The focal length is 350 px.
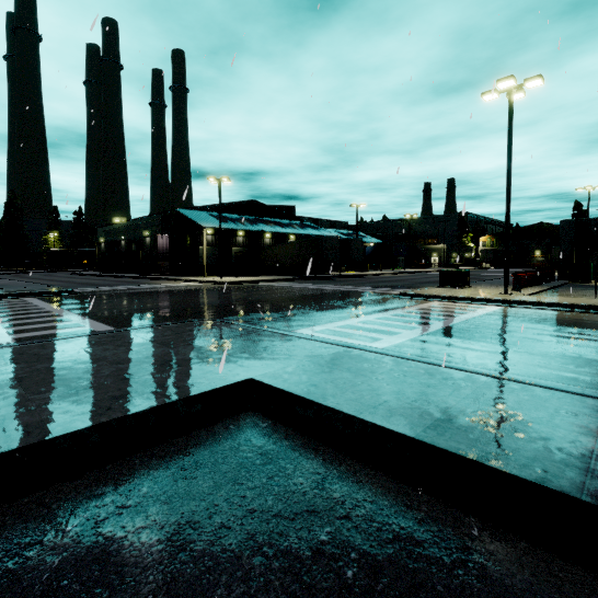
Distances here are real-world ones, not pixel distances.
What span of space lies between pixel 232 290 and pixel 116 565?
21.4m

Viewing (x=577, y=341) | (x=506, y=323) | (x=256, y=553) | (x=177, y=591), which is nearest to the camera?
(x=177, y=591)

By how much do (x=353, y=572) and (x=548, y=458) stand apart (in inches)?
77.6

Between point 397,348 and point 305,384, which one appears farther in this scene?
point 397,348

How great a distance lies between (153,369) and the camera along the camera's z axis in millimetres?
5579

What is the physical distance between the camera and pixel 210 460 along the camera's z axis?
3929mm

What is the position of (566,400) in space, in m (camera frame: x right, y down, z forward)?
(3.26, 1.23, 4.57)

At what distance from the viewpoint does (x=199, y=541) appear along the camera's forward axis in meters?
2.82

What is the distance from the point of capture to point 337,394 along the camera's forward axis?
463 centimetres

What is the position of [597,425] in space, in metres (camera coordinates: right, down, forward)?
(3.08, 1.30, 3.91)

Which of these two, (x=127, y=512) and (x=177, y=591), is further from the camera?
(x=127, y=512)

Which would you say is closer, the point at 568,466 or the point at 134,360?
the point at 568,466

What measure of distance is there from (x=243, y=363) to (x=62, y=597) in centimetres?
381

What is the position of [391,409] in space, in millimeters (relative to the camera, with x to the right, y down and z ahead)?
(1061, 1269, 4224)

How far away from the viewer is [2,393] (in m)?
4.50

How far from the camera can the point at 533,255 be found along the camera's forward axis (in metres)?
82.6

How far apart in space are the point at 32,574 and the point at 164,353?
4.25 metres

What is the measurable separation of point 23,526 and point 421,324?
33.7ft

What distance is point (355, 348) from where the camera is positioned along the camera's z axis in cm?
699

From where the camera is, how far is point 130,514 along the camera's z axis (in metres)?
3.09

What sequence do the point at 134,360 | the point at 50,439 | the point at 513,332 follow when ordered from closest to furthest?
the point at 50,439 → the point at 134,360 → the point at 513,332

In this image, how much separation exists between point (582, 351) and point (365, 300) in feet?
33.1

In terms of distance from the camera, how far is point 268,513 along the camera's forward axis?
3.16m
